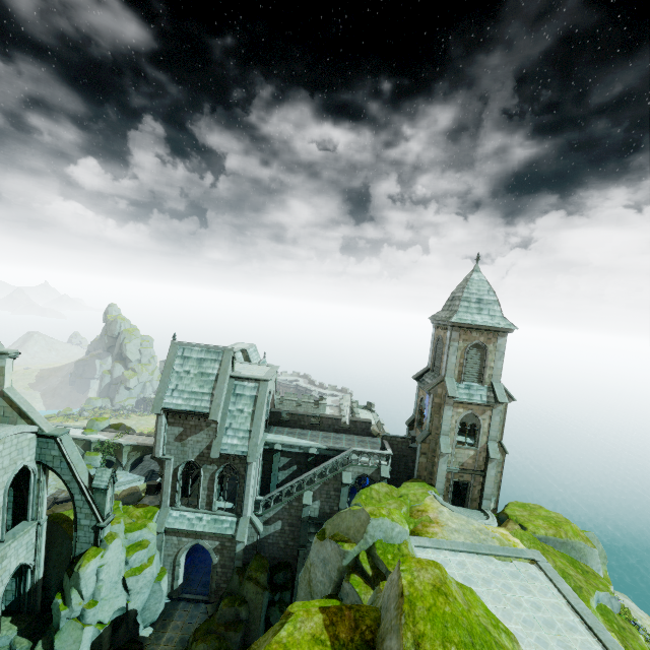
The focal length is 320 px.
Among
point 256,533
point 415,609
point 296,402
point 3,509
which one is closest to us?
point 415,609

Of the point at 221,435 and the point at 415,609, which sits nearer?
the point at 415,609

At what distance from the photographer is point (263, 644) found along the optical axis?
8.55 meters

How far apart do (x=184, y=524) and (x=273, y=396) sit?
13885mm

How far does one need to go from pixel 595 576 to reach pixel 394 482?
1488cm

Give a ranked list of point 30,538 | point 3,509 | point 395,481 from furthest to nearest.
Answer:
1. point 395,481
2. point 30,538
3. point 3,509

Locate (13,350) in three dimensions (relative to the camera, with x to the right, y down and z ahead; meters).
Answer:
(-21.13, 1.76, 22.06)

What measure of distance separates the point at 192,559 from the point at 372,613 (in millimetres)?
31087

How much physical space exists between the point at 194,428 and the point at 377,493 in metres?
15.9

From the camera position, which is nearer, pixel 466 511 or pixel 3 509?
pixel 3 509

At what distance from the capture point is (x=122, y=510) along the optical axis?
90.3 ft

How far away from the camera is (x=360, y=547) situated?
16.1 meters

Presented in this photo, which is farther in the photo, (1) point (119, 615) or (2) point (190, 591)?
(2) point (190, 591)

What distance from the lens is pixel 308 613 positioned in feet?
28.7

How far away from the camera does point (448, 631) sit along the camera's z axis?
7.23 m

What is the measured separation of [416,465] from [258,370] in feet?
56.9

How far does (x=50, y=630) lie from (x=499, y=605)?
2794cm

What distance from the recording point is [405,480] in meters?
31.2

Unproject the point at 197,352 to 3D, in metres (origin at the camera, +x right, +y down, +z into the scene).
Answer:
(-11.32, 2.48, 28.86)

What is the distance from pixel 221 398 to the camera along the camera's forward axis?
2742 centimetres

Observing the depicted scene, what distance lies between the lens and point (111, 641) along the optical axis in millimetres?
22844

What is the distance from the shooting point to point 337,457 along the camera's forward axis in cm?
2817

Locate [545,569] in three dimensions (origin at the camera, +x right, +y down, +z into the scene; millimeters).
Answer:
(12309, 13610, 18109)
